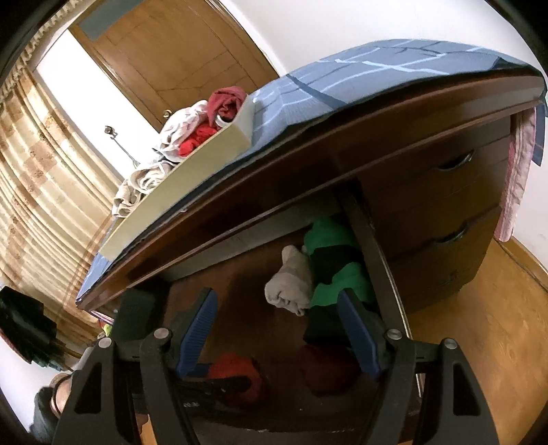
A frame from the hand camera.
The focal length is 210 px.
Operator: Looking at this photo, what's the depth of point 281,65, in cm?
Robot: 113.6cm from the camera.
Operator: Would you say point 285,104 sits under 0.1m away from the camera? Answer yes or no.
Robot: No
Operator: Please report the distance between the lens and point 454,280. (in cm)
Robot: It's about 42.7cm away.
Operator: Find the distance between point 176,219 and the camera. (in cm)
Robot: 19.3cm.
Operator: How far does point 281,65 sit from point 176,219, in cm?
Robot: About 153.1cm.
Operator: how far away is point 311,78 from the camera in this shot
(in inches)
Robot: It's about 11.0in away.
